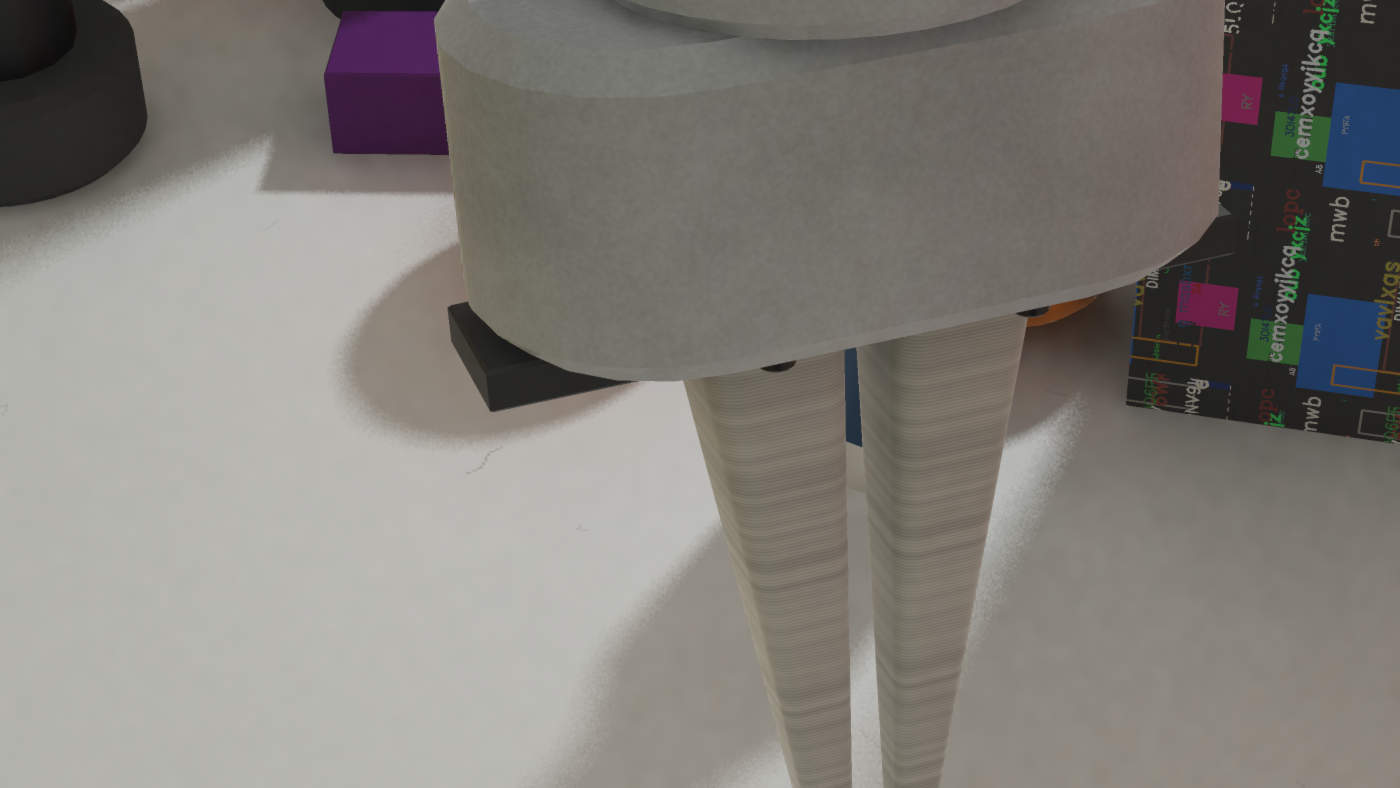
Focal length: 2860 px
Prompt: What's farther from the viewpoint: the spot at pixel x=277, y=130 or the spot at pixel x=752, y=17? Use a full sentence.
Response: Of the spot at pixel x=277, y=130 and the spot at pixel x=752, y=17, the one farther from the camera is the spot at pixel x=277, y=130.

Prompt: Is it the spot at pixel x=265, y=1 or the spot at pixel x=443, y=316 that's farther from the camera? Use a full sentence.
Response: Given the spot at pixel x=265, y=1 and the spot at pixel x=443, y=316, the farther one from the lens is the spot at pixel x=265, y=1.

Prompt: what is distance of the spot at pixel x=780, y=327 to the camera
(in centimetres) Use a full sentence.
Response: The spot at pixel x=780, y=327 appears at a camera distance of 34.1 centimeters.

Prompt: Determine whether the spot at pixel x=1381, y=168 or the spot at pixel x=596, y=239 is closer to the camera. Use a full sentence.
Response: In this photo, of the spot at pixel x=1381, y=168 and the spot at pixel x=596, y=239, the one closer to the camera is the spot at pixel x=596, y=239.

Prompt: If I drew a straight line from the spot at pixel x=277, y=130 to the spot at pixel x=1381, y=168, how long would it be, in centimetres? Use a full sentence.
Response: The segment joining the spot at pixel x=277, y=130 and the spot at pixel x=1381, y=168 has a length of 34.9 centimeters.

